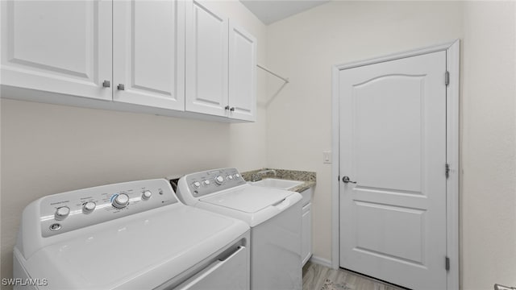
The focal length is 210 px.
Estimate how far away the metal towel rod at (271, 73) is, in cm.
243.5
